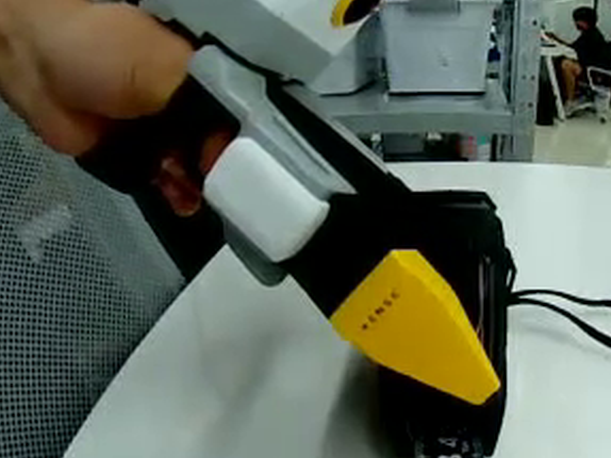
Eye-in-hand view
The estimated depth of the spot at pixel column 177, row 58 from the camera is 6 inches.
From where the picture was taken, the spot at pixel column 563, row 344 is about 8 inches away.
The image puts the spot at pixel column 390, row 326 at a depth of 5 inches.
